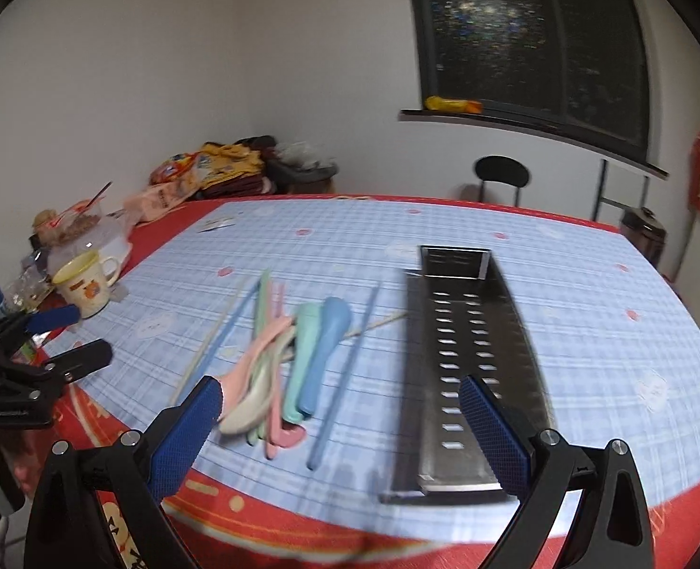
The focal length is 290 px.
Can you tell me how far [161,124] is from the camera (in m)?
0.758

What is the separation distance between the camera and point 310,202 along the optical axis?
2.150 feet

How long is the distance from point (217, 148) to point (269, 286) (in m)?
0.947

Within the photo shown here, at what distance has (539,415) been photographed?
16.2 cm

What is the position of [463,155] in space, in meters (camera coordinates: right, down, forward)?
(0.518, -0.587, 1.169)

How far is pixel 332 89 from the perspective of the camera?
1.132 metres

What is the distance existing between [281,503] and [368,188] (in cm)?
136.5

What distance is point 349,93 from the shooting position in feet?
3.709

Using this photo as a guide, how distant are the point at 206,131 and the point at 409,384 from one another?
123.0 centimetres

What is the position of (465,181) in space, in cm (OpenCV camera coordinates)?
(54.1, -48.2, 123.1)

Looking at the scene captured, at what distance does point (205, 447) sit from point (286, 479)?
7.3 centimetres

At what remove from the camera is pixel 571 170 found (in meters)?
1.029

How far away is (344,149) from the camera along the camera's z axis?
128.4cm

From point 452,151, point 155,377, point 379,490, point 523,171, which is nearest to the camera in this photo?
point 379,490

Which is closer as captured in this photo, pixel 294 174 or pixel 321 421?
pixel 321 421

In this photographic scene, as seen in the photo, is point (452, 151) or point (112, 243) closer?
point (112, 243)

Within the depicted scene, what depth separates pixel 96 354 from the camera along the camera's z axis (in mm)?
125

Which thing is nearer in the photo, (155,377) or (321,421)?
(321,421)

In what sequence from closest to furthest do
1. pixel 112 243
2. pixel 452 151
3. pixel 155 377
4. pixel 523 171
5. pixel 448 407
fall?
1. pixel 448 407
2. pixel 155 377
3. pixel 112 243
4. pixel 523 171
5. pixel 452 151

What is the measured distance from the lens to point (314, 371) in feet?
0.811

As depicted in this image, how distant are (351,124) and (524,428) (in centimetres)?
138.9

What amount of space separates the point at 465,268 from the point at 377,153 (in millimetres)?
1082

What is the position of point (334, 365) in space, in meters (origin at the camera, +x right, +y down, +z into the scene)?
(-0.014, 0.073, 0.260)
